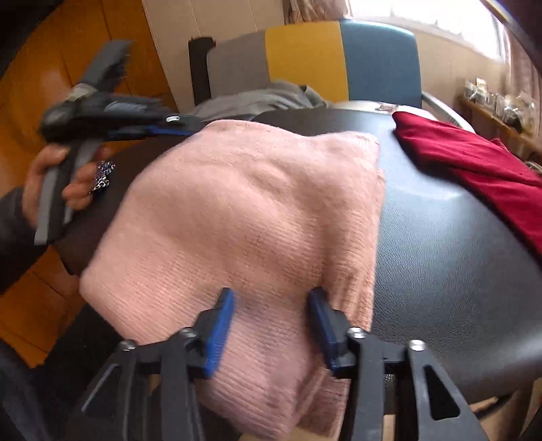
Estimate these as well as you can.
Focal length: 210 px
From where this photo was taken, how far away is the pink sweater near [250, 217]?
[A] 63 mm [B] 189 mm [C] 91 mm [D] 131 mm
[D] 131 mm

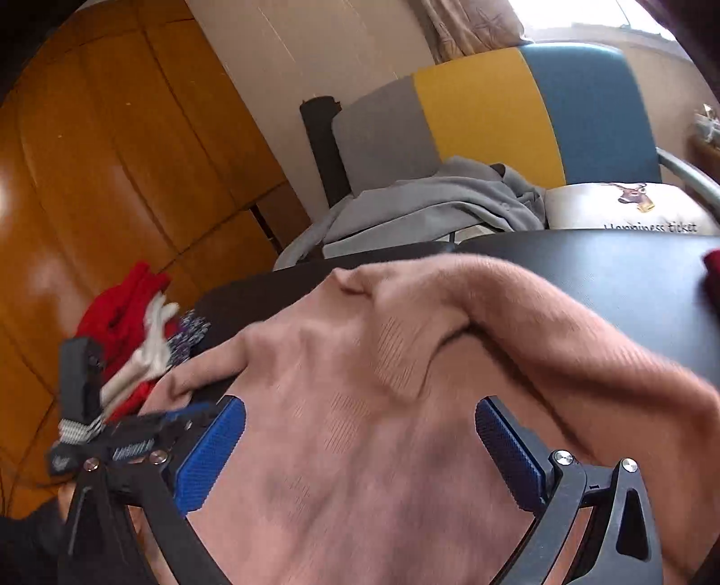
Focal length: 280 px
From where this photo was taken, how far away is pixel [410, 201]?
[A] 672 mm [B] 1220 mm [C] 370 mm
[A] 672 mm

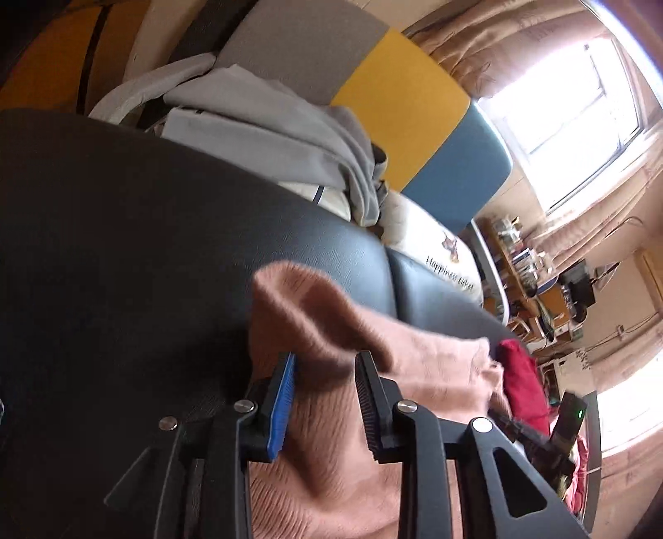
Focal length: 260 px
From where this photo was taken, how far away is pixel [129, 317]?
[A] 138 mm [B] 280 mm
[A] 138 mm

